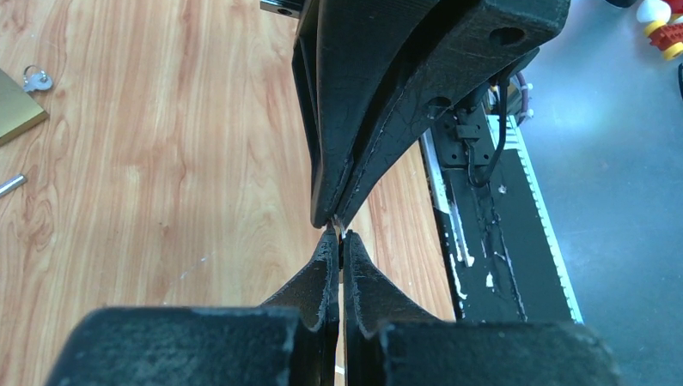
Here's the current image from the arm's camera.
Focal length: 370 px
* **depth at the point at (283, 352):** 32 mm
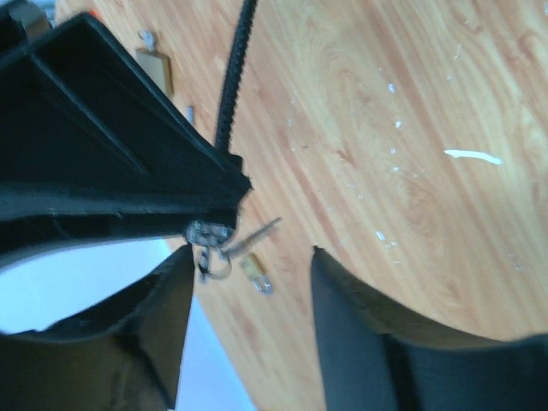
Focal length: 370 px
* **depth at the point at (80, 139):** 114 mm
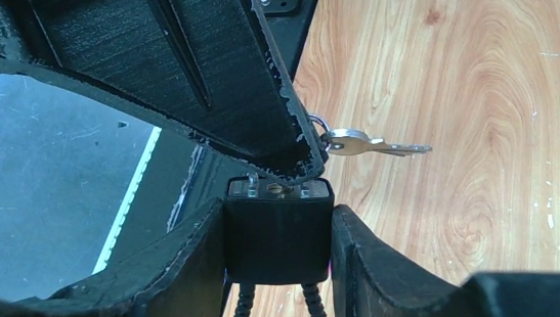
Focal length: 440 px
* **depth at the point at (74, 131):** 485 mm
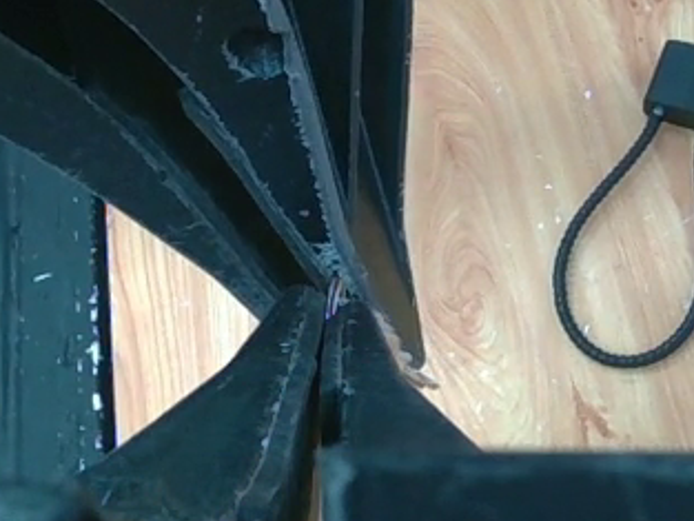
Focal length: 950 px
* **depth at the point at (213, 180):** 147 mm
